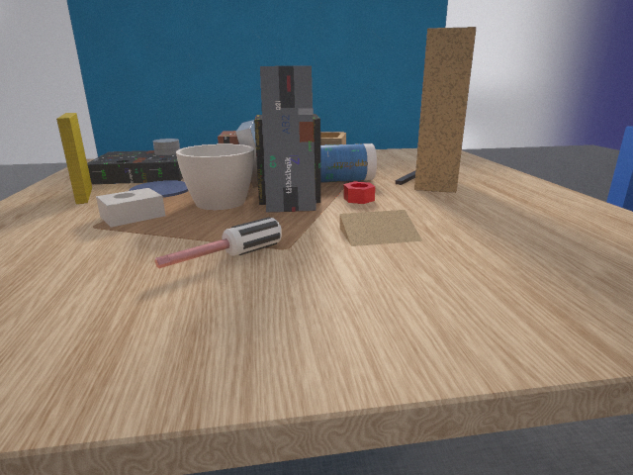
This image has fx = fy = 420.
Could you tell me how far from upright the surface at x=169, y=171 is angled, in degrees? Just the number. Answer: 0
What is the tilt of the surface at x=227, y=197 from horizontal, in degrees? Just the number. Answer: 71
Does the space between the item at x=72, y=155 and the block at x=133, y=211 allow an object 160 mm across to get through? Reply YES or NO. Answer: NO.
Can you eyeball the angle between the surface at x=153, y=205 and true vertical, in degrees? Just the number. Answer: 0
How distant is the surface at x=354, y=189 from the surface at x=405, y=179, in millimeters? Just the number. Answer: 141
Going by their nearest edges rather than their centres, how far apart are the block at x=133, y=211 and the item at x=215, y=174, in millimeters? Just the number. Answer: 36
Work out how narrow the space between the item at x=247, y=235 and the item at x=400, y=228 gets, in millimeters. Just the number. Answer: 70
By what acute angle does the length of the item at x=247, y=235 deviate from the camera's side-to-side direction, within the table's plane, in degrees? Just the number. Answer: 41
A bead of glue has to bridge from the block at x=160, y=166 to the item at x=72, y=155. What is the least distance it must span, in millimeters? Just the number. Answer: 26
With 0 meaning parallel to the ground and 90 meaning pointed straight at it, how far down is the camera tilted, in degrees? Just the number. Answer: 22
